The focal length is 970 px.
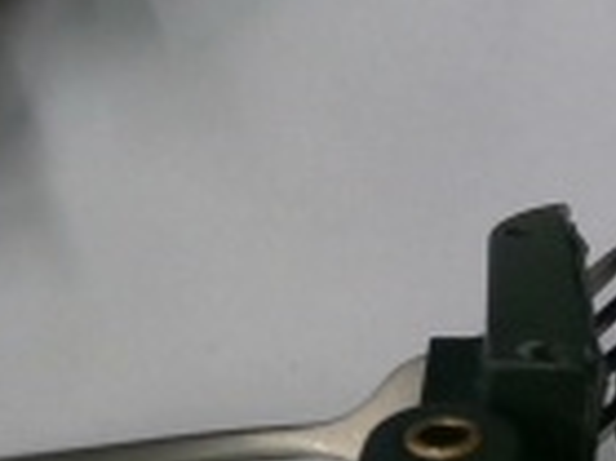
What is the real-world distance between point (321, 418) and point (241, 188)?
6.8cm

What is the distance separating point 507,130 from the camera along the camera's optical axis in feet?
0.636

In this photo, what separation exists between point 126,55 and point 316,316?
0.410ft

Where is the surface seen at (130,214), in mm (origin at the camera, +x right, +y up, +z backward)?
(-41, 4, -244)

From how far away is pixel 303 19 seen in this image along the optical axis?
253 mm

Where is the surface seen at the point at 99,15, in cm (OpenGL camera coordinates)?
(-6.1, 6.5, -30.7)

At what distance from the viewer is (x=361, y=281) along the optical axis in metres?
0.193

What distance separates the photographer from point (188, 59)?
0.269m

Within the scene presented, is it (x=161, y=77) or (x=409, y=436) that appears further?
(x=161, y=77)

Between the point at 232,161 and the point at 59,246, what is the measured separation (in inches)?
1.94

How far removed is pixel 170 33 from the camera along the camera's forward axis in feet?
0.923

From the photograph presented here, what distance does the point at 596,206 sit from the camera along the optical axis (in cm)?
17.2

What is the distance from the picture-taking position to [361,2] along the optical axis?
0.801 feet

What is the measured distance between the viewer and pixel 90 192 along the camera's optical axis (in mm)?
257

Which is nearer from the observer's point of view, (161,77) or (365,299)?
(365,299)

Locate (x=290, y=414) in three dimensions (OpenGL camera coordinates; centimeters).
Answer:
(-0.2, -3.4, -18.4)

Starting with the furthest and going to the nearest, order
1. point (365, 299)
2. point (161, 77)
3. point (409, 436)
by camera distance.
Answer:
point (161, 77)
point (365, 299)
point (409, 436)

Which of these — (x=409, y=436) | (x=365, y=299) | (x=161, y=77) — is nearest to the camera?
(x=409, y=436)

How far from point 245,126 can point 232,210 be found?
0.025m

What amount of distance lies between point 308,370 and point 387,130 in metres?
0.057

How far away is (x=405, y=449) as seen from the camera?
6.7 cm

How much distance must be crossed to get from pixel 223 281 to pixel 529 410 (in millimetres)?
145
